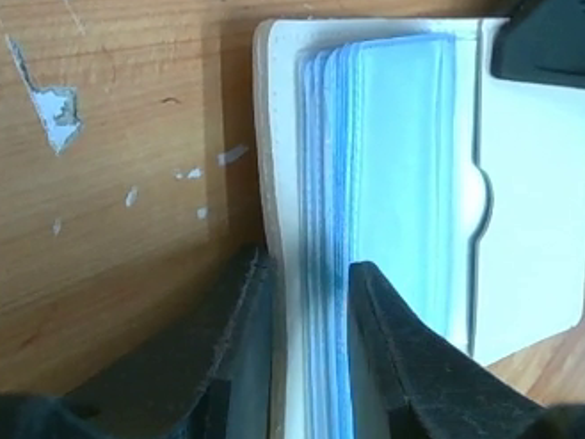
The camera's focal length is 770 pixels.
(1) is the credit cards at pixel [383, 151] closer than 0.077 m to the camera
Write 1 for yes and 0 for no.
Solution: 0
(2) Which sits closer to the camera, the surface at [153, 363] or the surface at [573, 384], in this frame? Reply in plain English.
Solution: Of the two, the surface at [153, 363] and the surface at [573, 384], the one nearest the camera is the surface at [153, 363].
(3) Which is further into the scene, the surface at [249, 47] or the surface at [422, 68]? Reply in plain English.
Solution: Out of the surface at [249, 47] and the surface at [422, 68], the one further from the camera is the surface at [422, 68].
